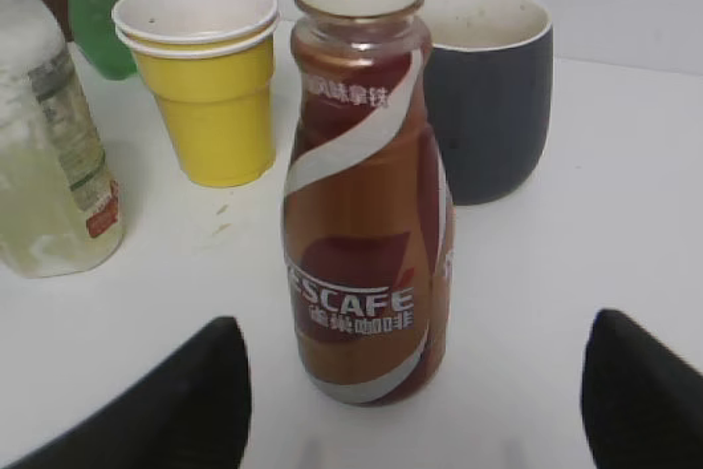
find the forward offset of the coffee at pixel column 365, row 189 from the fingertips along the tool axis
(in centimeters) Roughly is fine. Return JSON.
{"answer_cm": 6}
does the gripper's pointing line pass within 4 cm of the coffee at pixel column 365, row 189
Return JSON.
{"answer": true}
